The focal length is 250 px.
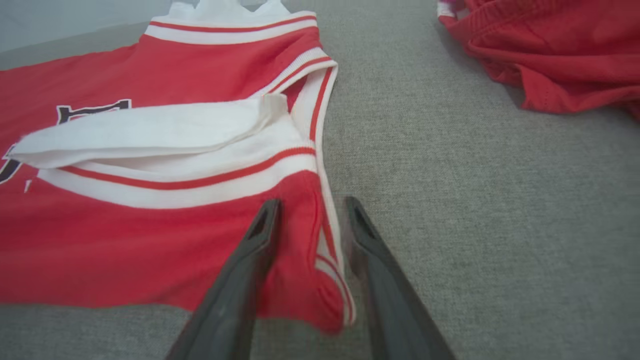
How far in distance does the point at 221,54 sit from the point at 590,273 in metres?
0.258

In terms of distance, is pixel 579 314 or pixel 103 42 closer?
pixel 579 314

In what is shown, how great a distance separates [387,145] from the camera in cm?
13.5

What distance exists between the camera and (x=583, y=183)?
0.115 metres

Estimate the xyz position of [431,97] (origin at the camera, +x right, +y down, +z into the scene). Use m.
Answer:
(0.069, -0.064, 0.151)

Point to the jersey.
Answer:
(124, 239)

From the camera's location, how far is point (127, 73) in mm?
198

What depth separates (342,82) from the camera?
0.542 feet

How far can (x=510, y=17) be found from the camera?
0.428ft

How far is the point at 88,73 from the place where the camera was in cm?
21.0

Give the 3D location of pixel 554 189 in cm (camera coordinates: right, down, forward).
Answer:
(11.3, -0.5, 11.5)

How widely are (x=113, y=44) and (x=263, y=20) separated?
6.69 inches

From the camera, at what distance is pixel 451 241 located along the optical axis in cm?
10.7

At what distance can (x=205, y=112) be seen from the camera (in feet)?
0.449

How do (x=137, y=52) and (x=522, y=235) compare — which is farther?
(x=137, y=52)

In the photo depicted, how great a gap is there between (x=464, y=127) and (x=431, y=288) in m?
0.094

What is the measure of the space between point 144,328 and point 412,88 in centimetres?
19.4

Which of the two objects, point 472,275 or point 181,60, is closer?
point 472,275
